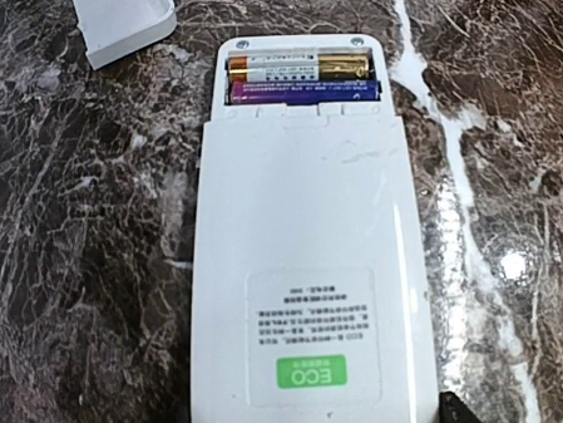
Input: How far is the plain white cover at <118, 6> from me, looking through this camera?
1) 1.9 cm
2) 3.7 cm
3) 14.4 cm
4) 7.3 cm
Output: 3
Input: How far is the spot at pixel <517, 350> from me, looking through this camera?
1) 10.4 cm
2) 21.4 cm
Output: 1
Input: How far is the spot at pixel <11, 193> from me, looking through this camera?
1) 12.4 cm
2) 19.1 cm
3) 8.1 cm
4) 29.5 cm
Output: 1
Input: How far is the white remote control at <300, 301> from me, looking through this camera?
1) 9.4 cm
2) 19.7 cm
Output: 1
